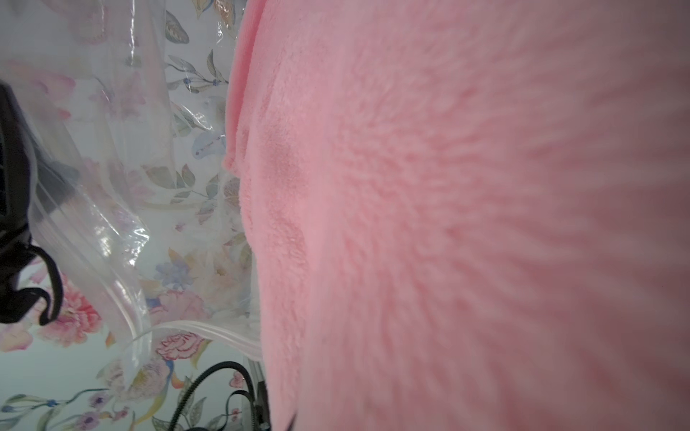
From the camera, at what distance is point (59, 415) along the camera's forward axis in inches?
18.65

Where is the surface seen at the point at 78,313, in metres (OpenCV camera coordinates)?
(-0.510, 0.198, 0.475)

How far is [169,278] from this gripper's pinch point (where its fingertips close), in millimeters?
596

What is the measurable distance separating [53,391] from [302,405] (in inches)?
28.51

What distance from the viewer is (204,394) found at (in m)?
0.59

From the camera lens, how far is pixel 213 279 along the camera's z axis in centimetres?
58.7

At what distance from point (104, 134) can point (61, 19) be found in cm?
19.0

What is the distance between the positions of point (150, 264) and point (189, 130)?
0.938 ft

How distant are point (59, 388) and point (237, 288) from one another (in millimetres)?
350

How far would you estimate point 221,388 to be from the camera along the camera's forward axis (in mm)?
608

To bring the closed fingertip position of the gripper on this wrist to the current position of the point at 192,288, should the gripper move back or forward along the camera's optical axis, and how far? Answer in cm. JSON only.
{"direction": "forward", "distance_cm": 47.2}

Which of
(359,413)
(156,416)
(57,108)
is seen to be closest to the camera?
(359,413)

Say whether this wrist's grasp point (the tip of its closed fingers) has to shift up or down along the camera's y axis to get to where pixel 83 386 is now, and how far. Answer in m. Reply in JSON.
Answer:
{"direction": "down", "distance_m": 0.289}

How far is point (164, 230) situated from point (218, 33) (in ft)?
1.41

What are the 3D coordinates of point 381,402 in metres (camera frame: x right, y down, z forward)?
(0.011, 0.046, 0.061)

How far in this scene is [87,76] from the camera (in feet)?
1.49

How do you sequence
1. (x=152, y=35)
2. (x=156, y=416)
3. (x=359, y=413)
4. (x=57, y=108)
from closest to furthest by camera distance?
(x=359, y=413) < (x=57, y=108) < (x=152, y=35) < (x=156, y=416)

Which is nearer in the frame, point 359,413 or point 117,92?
point 359,413

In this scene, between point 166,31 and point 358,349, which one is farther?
point 166,31

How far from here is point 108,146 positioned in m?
0.48

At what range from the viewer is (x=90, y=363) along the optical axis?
49.0 cm

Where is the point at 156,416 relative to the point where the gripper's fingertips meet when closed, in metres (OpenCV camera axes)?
(-0.415, 0.399, 0.459)

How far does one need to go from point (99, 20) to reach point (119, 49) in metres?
0.05

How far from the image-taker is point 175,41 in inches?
20.17

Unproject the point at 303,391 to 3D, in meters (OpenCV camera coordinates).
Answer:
(-0.010, 0.054, 0.075)

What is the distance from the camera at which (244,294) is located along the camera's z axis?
0.62 meters

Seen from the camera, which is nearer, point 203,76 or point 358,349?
point 358,349
